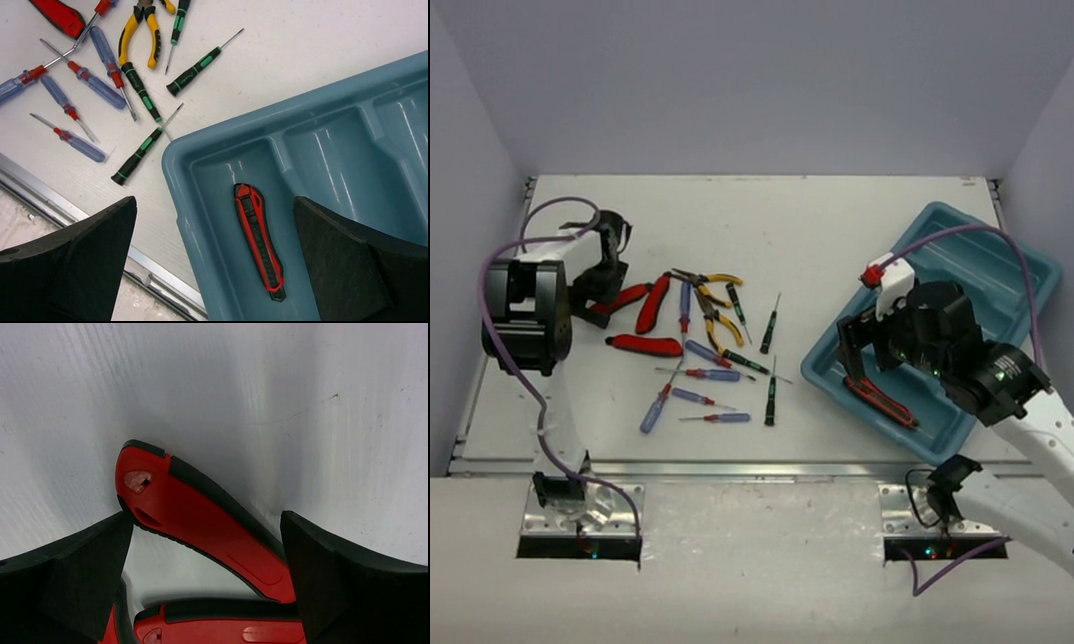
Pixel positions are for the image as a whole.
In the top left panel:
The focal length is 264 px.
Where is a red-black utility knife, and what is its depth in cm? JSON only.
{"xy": [259, 241], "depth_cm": 33.6}
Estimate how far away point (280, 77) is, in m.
0.383
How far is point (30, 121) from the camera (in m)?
0.385
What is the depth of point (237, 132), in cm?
28.4
